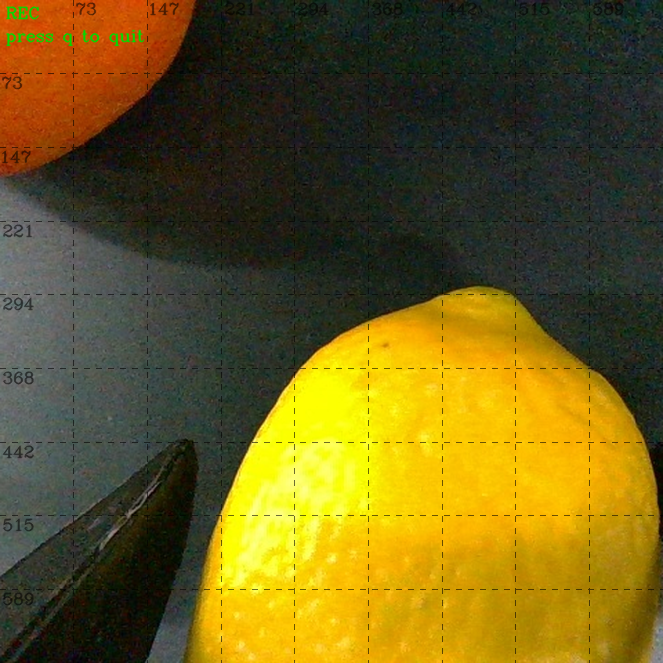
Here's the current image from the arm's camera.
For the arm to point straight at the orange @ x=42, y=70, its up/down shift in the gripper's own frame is 6.4cm up.
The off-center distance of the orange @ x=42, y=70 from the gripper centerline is 5.6cm to the left.
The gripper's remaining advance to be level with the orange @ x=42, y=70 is 1.3cm.
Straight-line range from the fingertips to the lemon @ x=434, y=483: 3.8cm.
